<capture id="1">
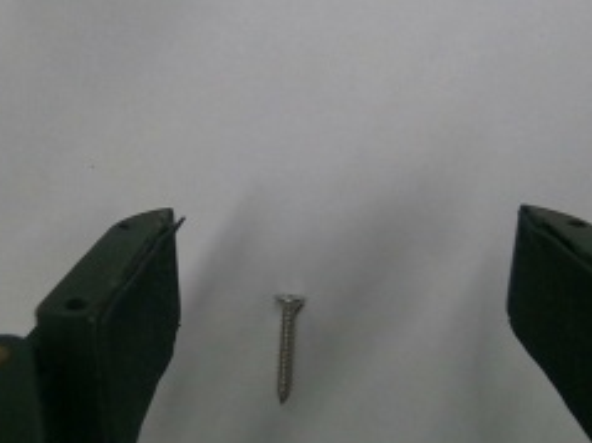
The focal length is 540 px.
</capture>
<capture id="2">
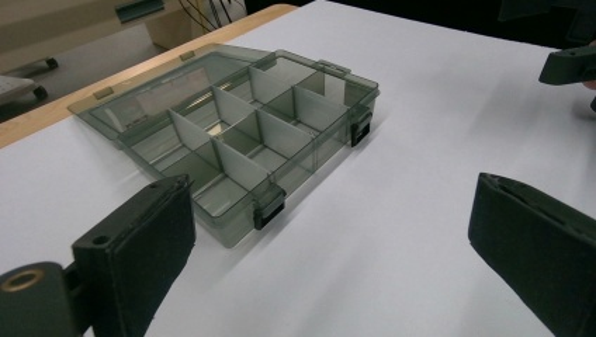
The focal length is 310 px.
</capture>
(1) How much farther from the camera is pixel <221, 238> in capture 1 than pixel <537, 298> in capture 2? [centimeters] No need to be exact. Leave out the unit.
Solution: 6
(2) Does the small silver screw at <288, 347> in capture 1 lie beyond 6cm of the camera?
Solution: Yes
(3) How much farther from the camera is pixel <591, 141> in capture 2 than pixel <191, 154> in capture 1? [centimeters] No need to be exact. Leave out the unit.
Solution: 14
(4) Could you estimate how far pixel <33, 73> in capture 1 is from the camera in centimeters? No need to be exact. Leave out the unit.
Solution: 13
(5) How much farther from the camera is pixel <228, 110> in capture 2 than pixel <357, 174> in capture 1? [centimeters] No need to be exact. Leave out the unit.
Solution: 17
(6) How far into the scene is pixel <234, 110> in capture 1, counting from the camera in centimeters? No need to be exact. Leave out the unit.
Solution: 13
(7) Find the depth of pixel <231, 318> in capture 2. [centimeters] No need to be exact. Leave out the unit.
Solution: 18
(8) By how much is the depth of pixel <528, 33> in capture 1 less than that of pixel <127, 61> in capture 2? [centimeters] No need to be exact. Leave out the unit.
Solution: 166
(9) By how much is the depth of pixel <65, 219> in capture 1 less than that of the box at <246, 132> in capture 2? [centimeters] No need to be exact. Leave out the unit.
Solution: 14
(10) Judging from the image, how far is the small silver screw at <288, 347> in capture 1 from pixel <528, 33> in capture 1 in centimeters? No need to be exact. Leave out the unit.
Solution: 10
